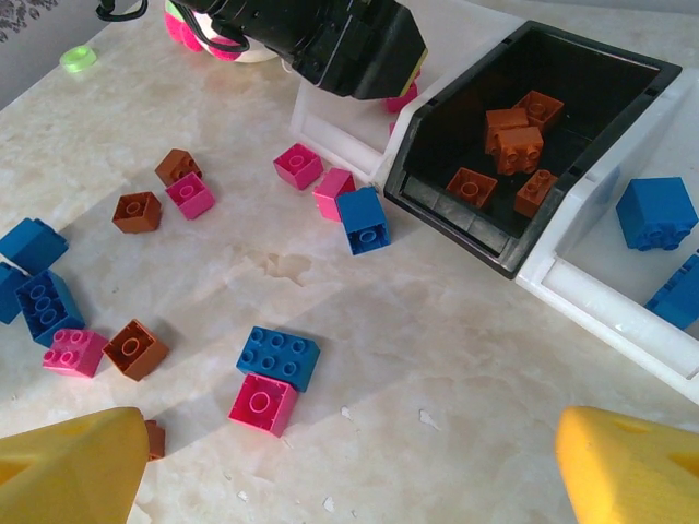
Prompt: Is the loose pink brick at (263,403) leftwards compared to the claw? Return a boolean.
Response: True

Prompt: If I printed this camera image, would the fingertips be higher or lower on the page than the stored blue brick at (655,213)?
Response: In the camera image, the fingertips appear lower than the stored blue brick at (655,213).

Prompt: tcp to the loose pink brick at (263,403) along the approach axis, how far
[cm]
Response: 14.3 centimetres or so.

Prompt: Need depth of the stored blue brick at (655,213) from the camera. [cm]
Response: Close to 28.2 centimetres.

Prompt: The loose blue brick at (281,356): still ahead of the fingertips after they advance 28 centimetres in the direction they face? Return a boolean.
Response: False

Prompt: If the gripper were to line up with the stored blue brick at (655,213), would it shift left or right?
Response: That's right.

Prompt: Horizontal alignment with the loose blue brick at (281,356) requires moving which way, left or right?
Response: Going by the photo, left.

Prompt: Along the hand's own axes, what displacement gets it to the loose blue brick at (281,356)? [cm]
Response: The gripper should go 4.6 centimetres to the left, 10.9 centimetres down and 16.7 centimetres forward.

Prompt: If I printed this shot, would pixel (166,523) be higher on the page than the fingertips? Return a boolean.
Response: False.

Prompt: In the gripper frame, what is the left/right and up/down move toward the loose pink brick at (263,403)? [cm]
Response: The alignment correction needed for the loose pink brick at (263,403) in gripper coordinates is 5.6 centimetres to the left and 12.8 centimetres down.

